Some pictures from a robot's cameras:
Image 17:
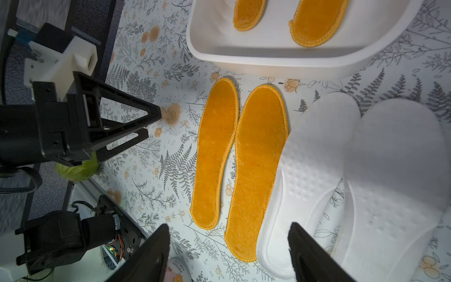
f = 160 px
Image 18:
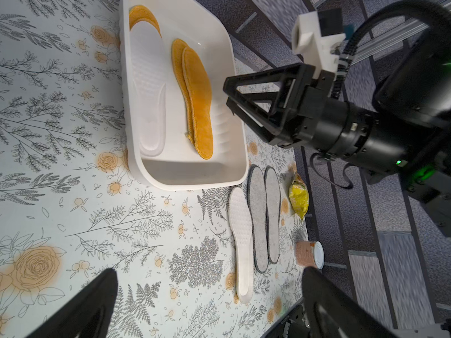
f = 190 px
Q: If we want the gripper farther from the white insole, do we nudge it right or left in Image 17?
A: left
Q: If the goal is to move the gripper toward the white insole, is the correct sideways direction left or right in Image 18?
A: left
